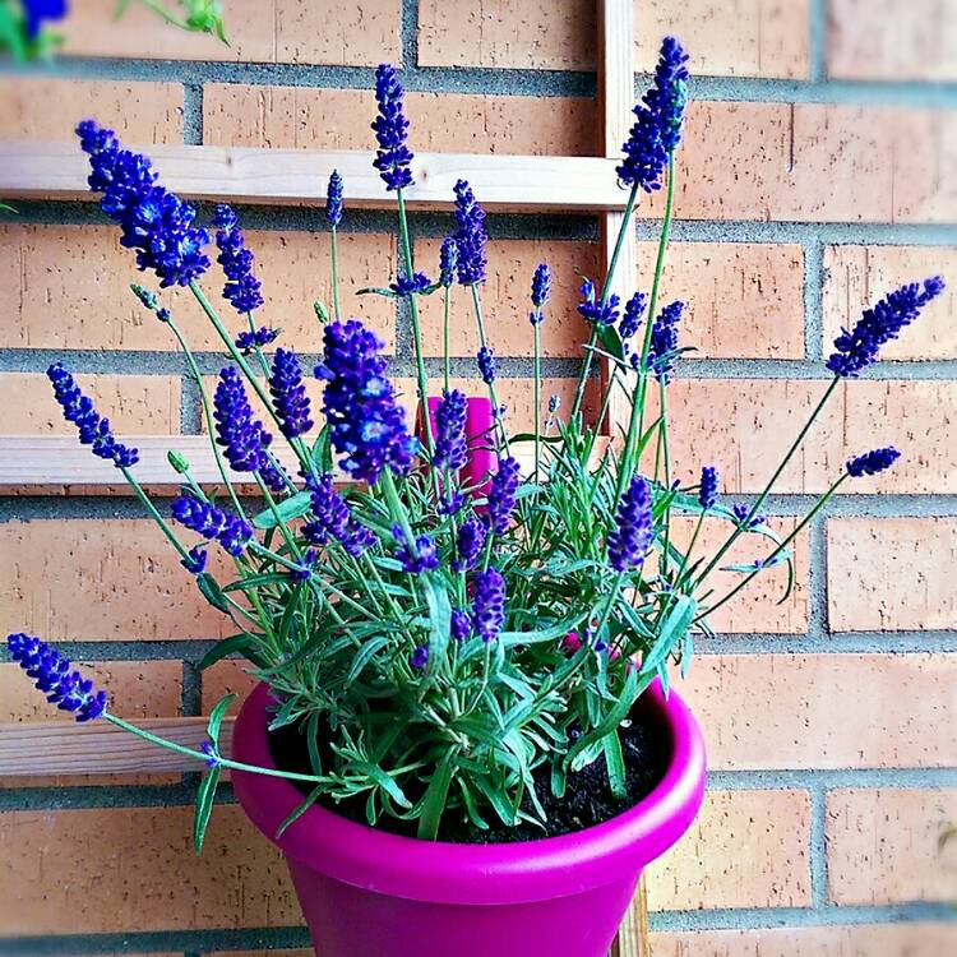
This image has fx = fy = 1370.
Find the depth of the pot rim seen at 477,860. I need it in centimeters.
Estimated at 65.2cm.
check: width of the lavender flower bud seen at 144,209 < 4cm? (Y/N)
Y
Which sits closer to the camera, the orange brick seen at 421,110 or the lavender flower bud seen at 144,209, in this frame?
Should be the lavender flower bud.
How far does the lavender flower bud seen at 144,209 extend at its longest? I need it in centimeters.
Somewhere around 8.6cm.
gripper aperture needed for the green leaf seen at 204,805? I need it in centimeters.
That'd be about 0.8cm.
